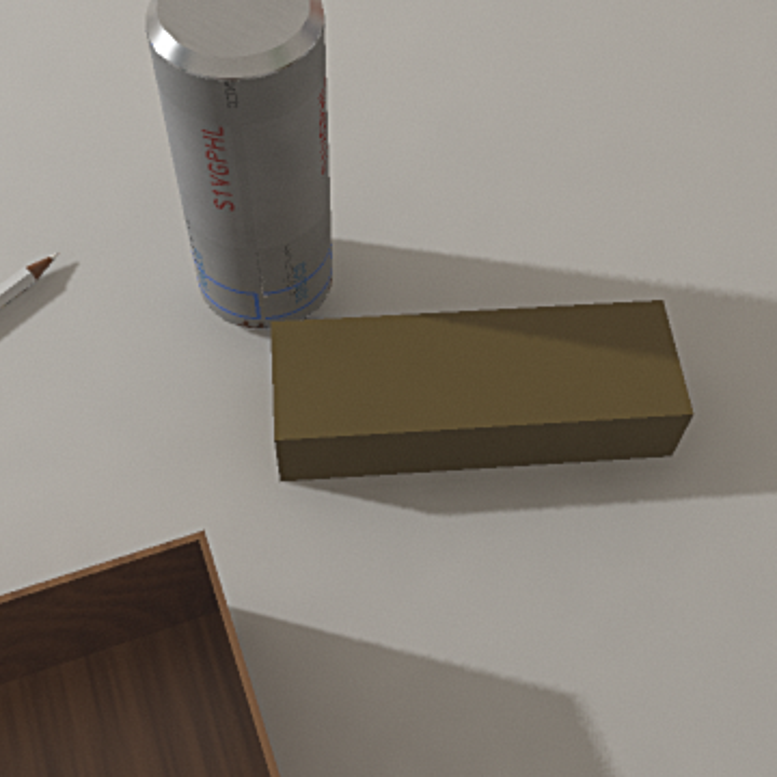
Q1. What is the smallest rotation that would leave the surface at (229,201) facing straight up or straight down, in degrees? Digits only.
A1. 90

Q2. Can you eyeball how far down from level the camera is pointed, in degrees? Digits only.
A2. 58

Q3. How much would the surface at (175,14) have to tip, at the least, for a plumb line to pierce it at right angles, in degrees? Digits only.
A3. 0

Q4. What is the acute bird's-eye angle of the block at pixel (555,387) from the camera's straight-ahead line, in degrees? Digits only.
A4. 83

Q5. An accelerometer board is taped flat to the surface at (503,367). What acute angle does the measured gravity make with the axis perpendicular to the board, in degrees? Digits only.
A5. 0

